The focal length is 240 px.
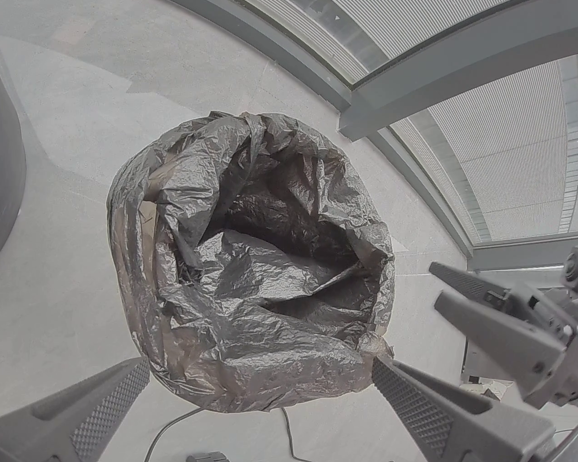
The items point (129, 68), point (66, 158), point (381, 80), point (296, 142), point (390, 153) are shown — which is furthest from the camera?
point (390, 153)

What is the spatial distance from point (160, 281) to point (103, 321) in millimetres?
273

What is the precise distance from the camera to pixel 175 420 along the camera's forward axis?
0.933 ft

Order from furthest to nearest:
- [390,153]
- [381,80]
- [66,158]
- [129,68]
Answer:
[390,153] → [381,80] → [129,68] → [66,158]

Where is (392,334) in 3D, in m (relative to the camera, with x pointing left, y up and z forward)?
(-0.353, -0.338, 0.721)

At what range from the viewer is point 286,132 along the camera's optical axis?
0.606 feet

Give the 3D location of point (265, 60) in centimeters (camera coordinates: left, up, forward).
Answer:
(4.9, 43.1, 52.2)

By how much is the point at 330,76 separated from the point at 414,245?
69.2 centimetres

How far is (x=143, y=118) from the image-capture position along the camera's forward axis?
0.328 metres

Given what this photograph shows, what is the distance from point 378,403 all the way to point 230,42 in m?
1.109

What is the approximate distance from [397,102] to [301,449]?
0.860 meters

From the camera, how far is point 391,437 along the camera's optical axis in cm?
69.6

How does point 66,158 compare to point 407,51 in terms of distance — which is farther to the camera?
point 407,51

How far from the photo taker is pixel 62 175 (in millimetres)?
243

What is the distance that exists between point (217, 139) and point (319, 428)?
2.134 ft

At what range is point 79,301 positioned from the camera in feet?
0.785

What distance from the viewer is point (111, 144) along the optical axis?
0.293m

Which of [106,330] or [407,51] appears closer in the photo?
[106,330]

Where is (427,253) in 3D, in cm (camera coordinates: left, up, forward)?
(-63.1, -9.6, 100.0)

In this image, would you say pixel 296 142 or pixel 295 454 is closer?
pixel 296 142

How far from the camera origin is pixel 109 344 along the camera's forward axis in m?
0.253

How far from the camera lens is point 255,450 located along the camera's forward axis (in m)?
0.360

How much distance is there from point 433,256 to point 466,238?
0.622 m
